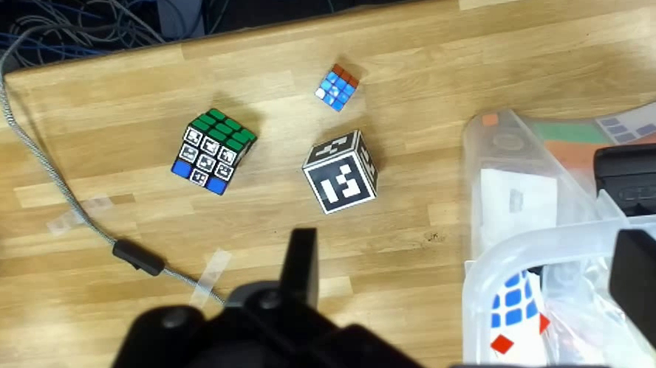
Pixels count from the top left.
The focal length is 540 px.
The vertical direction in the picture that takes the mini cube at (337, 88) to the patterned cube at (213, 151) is down.
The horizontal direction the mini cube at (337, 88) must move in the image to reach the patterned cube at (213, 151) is left.
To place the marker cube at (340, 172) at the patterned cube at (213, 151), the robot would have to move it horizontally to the left in the image.
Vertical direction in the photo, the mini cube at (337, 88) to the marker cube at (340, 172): down.
